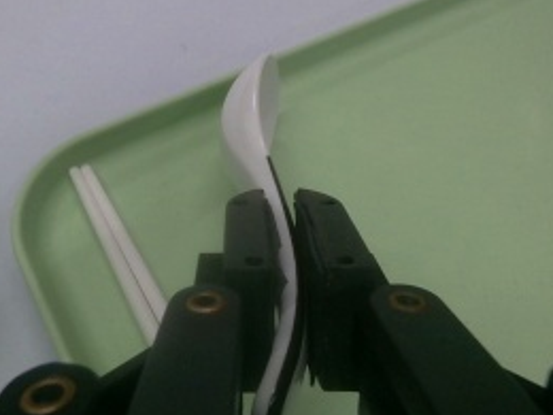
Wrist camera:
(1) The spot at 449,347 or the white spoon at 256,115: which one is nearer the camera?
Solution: the spot at 449,347
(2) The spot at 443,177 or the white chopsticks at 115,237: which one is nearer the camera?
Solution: the white chopsticks at 115,237
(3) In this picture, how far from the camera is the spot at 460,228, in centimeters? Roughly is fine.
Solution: ~18 cm
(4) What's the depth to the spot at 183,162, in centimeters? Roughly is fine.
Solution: ~17 cm
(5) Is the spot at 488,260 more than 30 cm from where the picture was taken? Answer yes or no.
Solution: no
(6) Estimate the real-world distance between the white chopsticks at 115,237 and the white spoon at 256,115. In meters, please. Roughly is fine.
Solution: ~0.06 m
